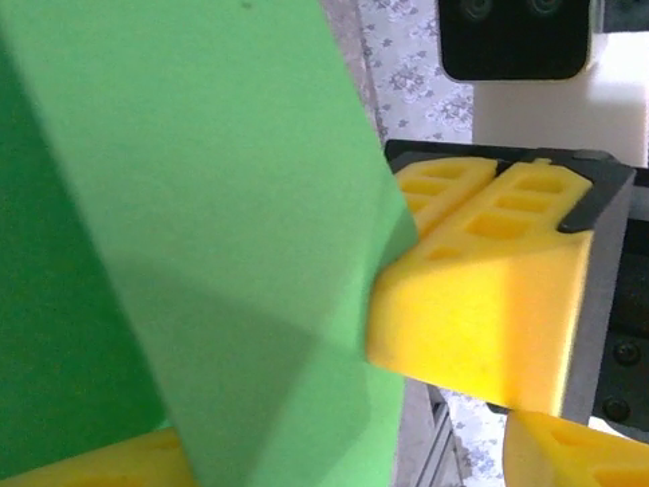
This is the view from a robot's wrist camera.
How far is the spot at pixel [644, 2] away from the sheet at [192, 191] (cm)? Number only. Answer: 12.6
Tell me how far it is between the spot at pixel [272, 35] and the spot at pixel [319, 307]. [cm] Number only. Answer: 3.6
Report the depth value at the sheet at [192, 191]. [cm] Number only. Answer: 5.5
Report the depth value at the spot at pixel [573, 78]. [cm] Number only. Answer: 13.3
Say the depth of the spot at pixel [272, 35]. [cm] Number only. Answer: 5.7
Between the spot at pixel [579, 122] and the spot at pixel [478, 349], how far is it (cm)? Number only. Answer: 9.6
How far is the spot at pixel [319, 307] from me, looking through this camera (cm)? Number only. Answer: 7.4
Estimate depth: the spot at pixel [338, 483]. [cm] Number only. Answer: 8.8
